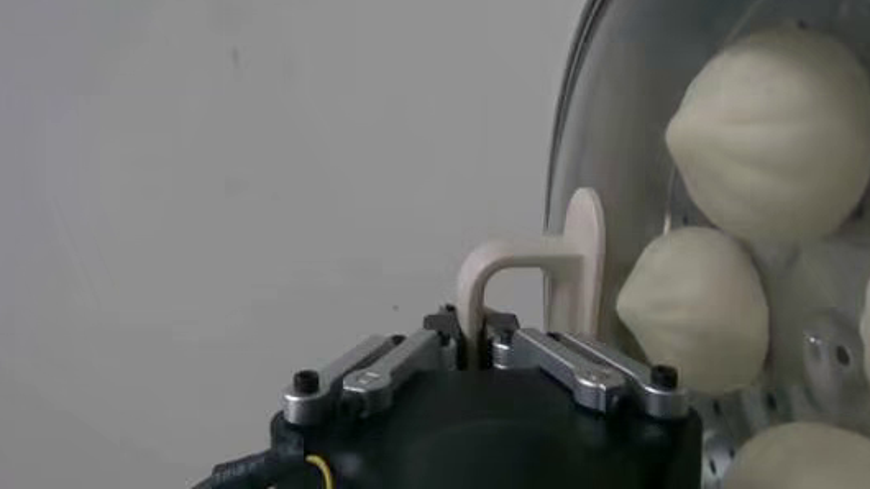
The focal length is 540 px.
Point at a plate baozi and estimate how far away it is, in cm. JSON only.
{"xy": [772, 127], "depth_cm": 17.3}
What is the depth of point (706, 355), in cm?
22.9
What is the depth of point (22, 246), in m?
0.480
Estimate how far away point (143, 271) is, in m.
0.486
